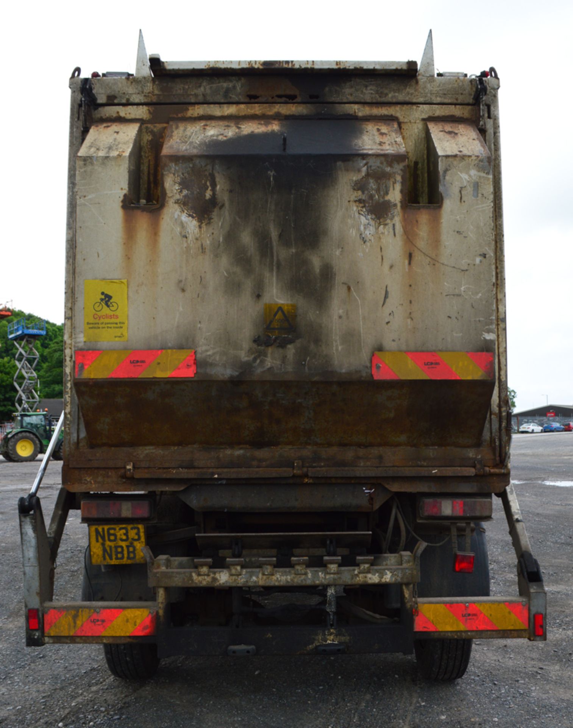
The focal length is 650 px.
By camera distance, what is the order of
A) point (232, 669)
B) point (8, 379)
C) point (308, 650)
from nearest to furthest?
1. point (308, 650)
2. point (232, 669)
3. point (8, 379)

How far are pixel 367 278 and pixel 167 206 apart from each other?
111cm

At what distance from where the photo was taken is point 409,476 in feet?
11.2

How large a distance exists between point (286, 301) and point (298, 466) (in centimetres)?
87

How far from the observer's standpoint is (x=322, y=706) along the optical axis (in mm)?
3523

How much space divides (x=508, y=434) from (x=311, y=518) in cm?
122

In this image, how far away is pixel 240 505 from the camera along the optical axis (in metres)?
3.49

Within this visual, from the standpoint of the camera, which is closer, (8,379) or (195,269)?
(195,269)

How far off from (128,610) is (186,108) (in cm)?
272

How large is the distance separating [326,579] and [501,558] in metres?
4.63

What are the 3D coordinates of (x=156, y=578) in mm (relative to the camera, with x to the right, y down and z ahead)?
(-646, 1067, 3225)

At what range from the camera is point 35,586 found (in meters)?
3.28

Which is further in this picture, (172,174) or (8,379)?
(8,379)

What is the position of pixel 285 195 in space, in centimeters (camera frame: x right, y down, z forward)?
(-1, -88, 339)

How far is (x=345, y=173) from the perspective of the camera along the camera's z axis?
340cm

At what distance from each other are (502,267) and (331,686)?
2587mm

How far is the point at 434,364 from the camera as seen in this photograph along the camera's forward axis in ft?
10.9

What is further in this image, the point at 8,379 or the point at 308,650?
the point at 8,379

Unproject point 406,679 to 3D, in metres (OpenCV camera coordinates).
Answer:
(0.72, 1.90, 3.89)

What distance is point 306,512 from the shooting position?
369cm

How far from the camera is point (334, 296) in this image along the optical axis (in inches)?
133

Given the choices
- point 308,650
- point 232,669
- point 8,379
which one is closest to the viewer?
point 308,650

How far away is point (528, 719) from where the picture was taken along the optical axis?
3.37 metres
